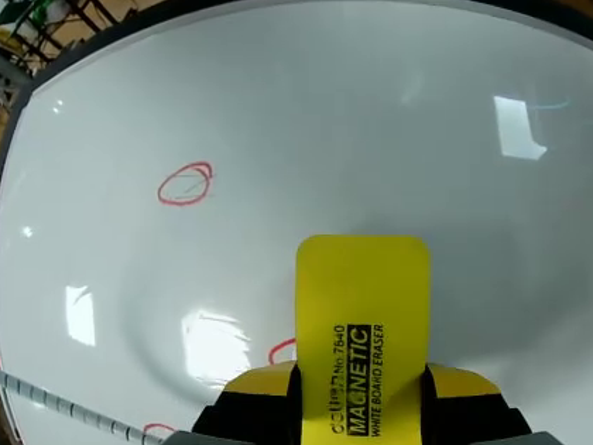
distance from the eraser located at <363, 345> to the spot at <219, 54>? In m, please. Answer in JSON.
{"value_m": 0.198}
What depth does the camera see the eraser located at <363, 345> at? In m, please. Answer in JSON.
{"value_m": 0.089}
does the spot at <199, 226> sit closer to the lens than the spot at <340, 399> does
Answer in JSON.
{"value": false}
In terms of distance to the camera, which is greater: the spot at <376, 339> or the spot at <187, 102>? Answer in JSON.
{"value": "spot at <187, 102>"}
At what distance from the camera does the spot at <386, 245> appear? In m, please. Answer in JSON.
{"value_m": 0.097}
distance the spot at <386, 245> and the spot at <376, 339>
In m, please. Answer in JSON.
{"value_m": 0.032}
